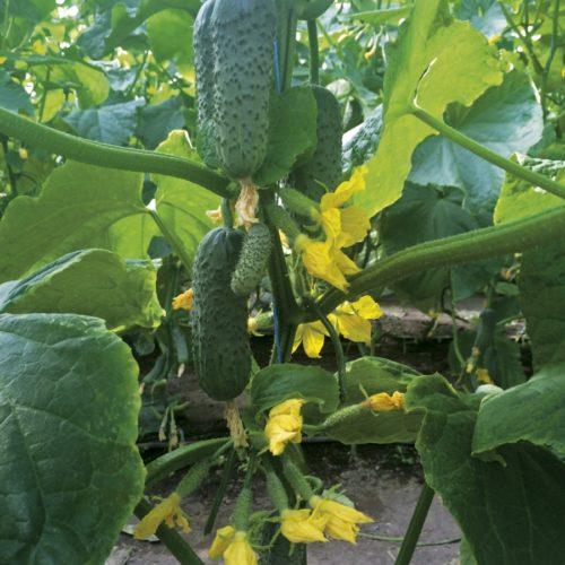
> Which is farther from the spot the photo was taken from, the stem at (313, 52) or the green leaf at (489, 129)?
The green leaf.
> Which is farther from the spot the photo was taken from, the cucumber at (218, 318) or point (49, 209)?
Point (49, 209).
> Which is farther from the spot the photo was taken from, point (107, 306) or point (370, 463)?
Point (370, 463).
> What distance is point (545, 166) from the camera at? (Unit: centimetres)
74.5 cm.
